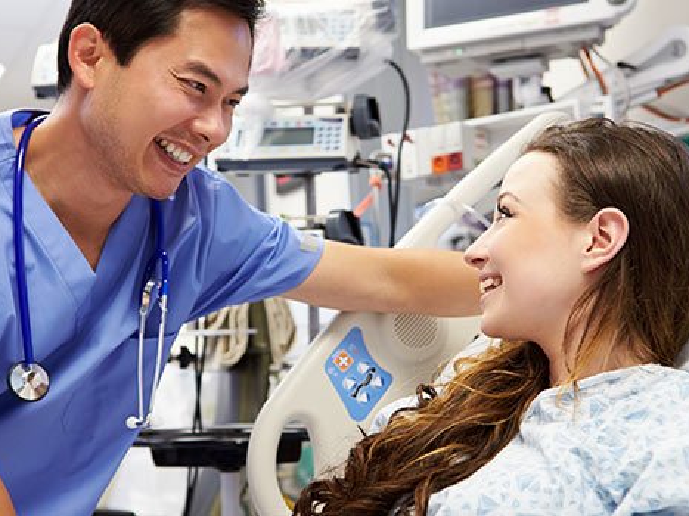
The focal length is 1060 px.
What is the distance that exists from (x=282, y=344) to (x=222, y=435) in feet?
3.19

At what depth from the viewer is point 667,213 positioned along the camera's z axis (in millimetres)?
1231

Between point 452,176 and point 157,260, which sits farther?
point 452,176

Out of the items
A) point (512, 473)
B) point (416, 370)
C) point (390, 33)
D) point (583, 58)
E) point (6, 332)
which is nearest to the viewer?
point (512, 473)

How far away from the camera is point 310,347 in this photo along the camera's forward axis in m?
1.59

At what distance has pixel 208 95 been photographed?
4.64 ft

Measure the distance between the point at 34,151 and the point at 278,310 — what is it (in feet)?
6.12

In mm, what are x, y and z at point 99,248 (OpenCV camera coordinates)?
(-351, -14, 1533)

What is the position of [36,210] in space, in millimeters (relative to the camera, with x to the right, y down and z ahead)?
(-413, -64, 1436)

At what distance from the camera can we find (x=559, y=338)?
1.27 metres

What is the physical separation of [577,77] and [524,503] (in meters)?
2.68

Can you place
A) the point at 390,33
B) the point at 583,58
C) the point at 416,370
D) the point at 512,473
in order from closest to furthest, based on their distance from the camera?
the point at 512,473, the point at 416,370, the point at 390,33, the point at 583,58

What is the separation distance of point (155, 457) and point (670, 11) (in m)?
1.93

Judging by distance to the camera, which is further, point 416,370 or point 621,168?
point 416,370

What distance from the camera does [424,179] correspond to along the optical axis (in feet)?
9.70

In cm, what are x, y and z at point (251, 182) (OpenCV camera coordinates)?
(-52, -43, 600)

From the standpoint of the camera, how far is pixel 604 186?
1243 mm

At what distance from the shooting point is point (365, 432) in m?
1.56

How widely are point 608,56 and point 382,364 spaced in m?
2.08

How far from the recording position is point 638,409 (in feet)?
3.63

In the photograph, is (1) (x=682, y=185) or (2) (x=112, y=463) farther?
(2) (x=112, y=463)

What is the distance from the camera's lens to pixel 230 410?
3.54 meters

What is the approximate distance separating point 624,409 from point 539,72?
1841mm
